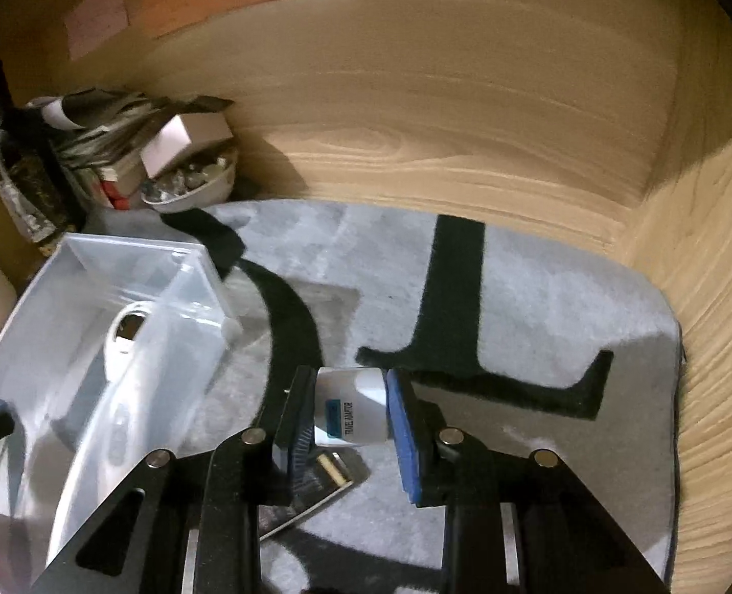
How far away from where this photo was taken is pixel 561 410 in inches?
6.15

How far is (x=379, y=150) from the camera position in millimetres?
279

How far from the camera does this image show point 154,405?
0.144 m

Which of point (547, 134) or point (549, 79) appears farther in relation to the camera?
point (547, 134)

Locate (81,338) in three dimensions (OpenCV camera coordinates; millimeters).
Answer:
(-244, 35, 187)

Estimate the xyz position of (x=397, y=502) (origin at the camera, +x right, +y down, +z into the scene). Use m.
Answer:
(0.017, 0.102, 0.133)

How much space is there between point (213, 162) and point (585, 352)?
0.356 metres

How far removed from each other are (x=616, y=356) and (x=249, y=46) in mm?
400

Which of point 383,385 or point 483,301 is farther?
point 483,301

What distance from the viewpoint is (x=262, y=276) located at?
0.744ft

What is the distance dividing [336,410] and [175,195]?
9.90 inches

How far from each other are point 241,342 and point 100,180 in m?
0.253

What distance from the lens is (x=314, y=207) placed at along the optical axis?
27.6 cm

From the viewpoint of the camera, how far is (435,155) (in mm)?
268

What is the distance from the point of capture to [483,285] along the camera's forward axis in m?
0.215

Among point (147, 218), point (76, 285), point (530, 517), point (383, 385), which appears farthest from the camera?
point (147, 218)

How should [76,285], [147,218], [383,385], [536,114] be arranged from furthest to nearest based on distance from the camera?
[147,218] → [536,114] → [76,285] → [383,385]

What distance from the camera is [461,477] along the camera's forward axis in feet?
0.203

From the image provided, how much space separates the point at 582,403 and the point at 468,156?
224 millimetres

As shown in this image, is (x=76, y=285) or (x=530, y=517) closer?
(x=530, y=517)

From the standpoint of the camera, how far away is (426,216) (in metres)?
0.260

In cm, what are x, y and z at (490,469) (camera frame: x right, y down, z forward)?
(3.0, 4.1, 6.3)

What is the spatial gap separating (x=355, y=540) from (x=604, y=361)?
0.194m
